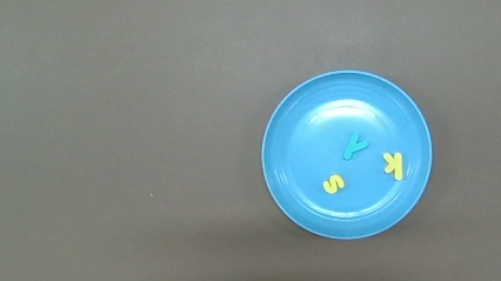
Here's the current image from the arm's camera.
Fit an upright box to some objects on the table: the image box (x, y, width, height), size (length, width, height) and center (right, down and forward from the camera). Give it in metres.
1. blue plate: [262, 71, 170, 168]; [0.192, 0.192, 0.022]; [0.113, 0.018, 0.537] m

